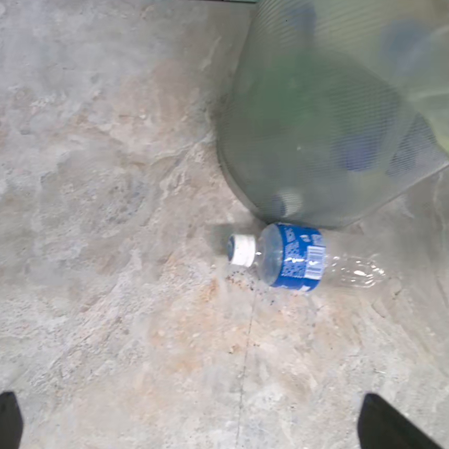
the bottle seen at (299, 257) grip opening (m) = 0.059
